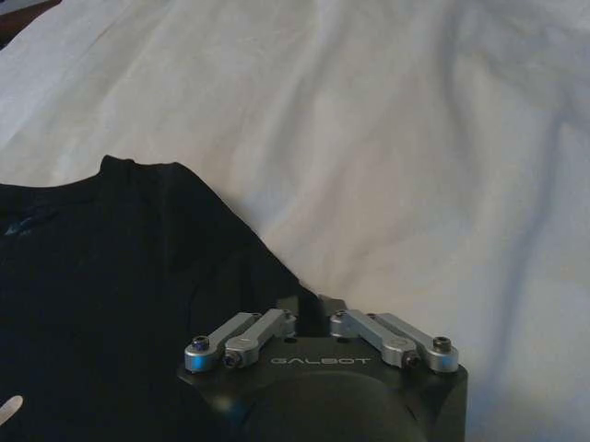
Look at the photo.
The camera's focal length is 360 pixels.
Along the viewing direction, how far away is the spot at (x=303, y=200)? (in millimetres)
263 millimetres
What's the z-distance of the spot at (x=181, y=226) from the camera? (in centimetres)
27.0 centimetres
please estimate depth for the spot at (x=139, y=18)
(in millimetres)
633 millimetres
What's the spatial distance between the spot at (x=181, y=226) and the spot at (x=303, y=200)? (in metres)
0.093 metres
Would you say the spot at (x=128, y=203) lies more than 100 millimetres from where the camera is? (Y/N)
Y
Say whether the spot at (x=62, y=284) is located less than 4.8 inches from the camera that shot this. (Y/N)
N
